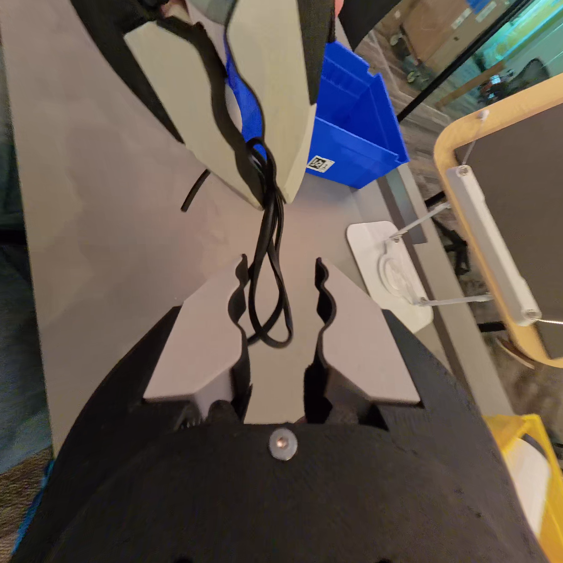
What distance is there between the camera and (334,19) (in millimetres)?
91

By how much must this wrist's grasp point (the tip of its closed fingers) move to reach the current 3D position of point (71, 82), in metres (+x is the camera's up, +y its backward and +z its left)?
(0.208, -0.112, 0.236)

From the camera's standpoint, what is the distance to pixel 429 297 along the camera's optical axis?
0.511 meters

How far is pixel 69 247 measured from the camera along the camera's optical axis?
22.0 centimetres

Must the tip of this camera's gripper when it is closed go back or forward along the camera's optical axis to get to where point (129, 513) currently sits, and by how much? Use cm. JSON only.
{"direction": "back", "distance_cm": 11.2}

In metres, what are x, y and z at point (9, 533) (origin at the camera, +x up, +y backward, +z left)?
(-0.596, -0.559, 0.644)

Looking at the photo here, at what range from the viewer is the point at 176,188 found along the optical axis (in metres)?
0.291

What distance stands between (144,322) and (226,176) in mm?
175

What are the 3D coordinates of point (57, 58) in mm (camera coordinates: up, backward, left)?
(250, -265, 251)

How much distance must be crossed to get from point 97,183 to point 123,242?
0.070 meters

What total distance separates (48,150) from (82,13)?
0.217 metres

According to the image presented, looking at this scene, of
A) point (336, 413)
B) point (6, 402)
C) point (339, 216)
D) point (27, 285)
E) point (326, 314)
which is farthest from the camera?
point (339, 216)

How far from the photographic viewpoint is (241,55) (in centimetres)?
9.1

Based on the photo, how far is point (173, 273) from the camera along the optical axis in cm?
25.9

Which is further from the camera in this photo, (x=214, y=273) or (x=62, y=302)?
(x=214, y=273)

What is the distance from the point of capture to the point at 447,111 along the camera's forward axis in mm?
3562

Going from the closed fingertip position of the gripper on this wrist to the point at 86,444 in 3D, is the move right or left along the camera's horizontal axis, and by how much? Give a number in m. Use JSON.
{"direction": "left", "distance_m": 0.044}

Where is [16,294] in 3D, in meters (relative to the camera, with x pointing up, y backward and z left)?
(-0.012, -0.225, 0.252)

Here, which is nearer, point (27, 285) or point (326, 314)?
point (326, 314)

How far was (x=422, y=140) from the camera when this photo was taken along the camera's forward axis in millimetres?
2691

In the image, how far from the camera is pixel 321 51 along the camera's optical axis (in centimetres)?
8.9

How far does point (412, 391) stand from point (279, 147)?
115 mm

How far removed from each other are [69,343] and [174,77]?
218 millimetres

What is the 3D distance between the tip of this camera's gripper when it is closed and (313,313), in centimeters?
20.2

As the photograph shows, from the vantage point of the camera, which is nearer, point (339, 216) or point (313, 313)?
point (313, 313)

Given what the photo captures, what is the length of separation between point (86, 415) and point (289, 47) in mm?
135

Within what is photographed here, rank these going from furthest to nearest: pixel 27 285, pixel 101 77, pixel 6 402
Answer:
pixel 101 77
pixel 27 285
pixel 6 402
